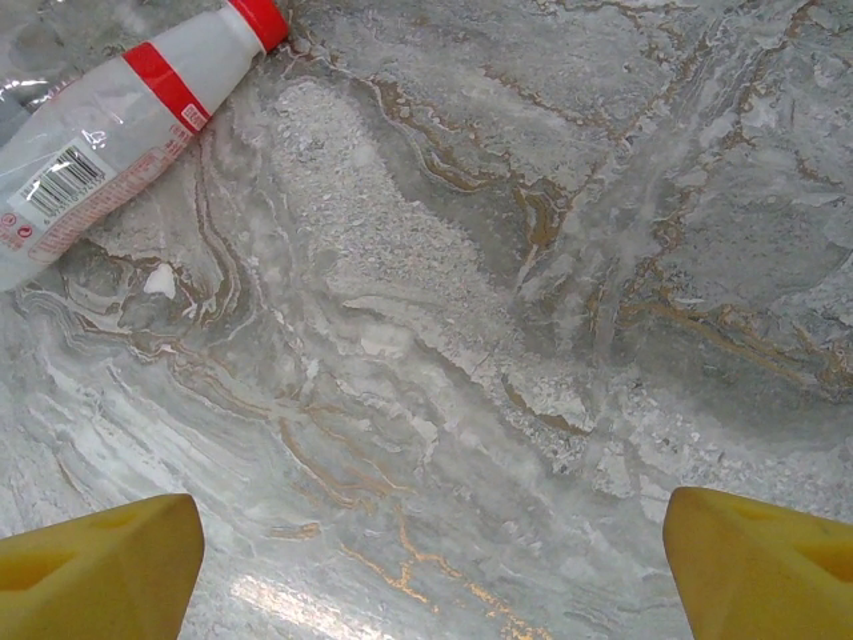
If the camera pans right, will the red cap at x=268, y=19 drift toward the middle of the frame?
no

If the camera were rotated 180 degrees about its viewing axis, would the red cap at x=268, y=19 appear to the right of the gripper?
yes

